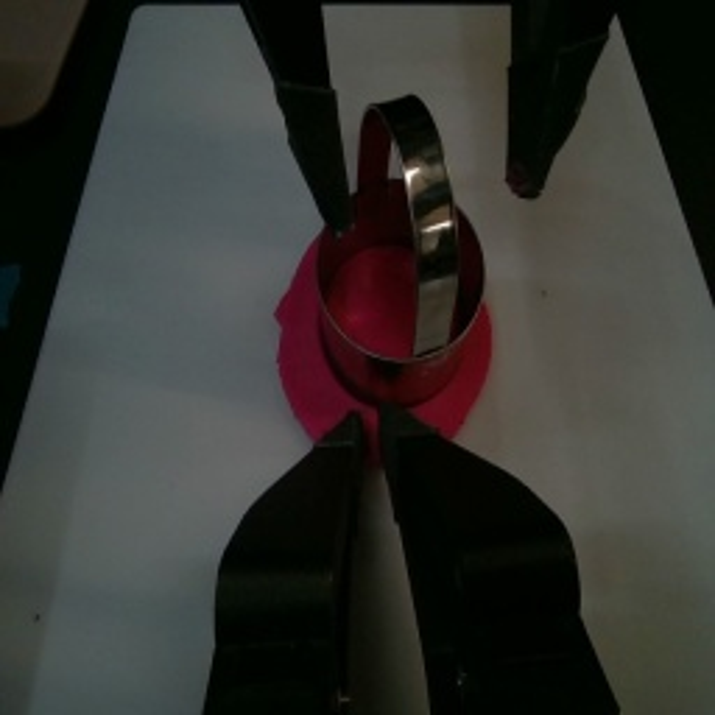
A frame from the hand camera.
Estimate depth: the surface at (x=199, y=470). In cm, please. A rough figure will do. About 14 centimeters.
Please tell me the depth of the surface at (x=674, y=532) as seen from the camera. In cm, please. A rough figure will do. Maybe 14 centimeters.
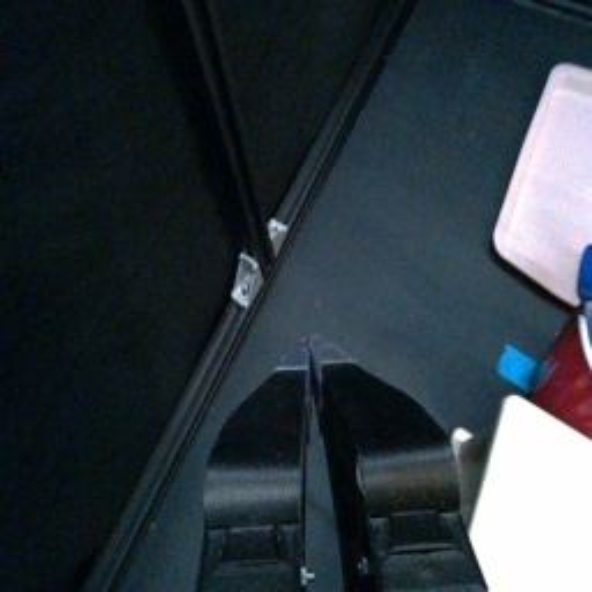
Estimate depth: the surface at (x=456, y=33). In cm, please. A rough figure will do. About 41 centimeters.
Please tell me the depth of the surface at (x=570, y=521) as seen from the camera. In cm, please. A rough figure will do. Maybe 18 centimeters.
